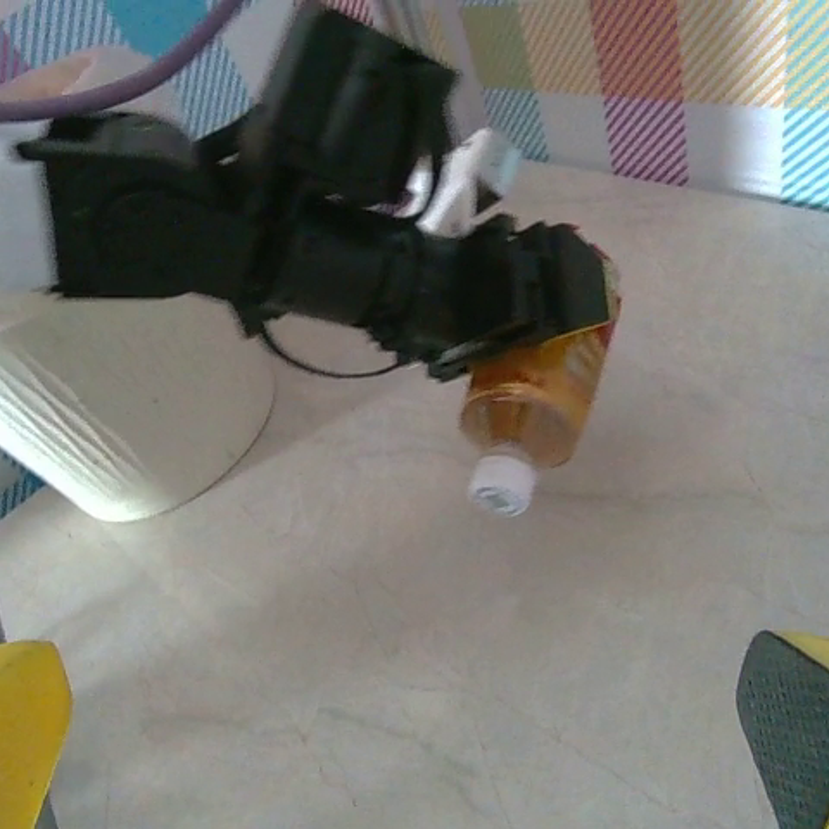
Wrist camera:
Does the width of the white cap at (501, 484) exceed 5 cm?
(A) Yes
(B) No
B
